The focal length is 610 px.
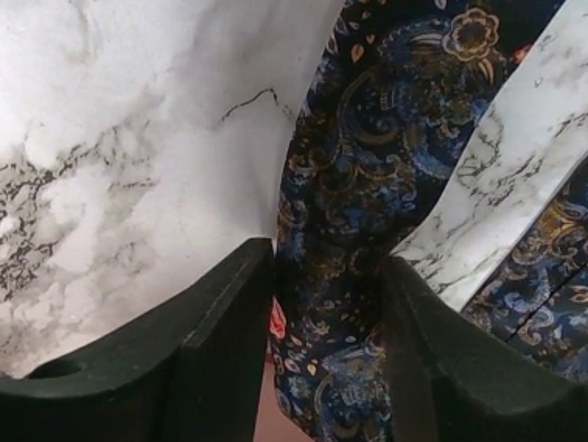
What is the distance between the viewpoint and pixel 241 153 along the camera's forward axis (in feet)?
0.45

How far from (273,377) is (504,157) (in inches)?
3.58

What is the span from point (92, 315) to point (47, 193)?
56 millimetres

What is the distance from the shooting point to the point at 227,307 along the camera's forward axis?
0.336ft

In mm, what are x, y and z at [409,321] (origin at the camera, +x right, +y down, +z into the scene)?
(18, 16, 96)

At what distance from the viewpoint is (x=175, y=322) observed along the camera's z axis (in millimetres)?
97

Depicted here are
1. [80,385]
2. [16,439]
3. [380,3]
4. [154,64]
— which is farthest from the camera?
[154,64]

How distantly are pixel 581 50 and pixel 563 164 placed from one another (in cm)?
2.9

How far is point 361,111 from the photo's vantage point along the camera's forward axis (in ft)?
0.38

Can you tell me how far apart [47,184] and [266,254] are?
57mm

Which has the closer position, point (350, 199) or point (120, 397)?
point (120, 397)

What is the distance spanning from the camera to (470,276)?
16.2 centimetres

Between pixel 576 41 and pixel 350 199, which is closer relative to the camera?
pixel 576 41

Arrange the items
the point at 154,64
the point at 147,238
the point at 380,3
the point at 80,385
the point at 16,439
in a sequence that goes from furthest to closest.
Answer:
the point at 147,238 → the point at 154,64 → the point at 380,3 → the point at 80,385 → the point at 16,439

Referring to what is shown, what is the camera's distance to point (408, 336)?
9.3 centimetres

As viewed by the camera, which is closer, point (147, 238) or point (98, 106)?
point (98, 106)

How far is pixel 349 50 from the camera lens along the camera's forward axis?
0.11 metres

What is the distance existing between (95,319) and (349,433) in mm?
88

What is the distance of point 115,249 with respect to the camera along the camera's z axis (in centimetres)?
16.9

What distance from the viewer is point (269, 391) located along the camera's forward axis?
0.604 feet

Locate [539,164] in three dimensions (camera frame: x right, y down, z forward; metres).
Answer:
(0.054, -0.012, 0.129)

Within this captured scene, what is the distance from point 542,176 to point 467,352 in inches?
2.56

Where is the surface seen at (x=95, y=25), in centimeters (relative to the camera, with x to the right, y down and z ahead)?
(-3.7, -3.7, 11.5)
